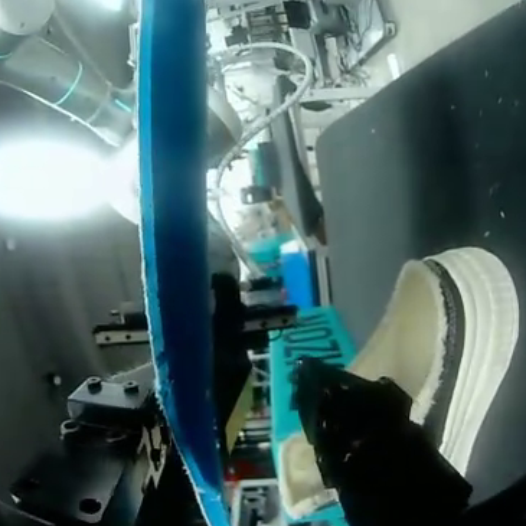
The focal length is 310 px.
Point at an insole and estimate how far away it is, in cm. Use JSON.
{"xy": [163, 229], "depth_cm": 5.9}
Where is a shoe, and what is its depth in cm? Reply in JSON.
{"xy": [444, 329], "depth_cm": 11.6}
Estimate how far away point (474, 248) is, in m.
0.14
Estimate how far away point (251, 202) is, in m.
5.52
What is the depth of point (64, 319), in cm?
291.4
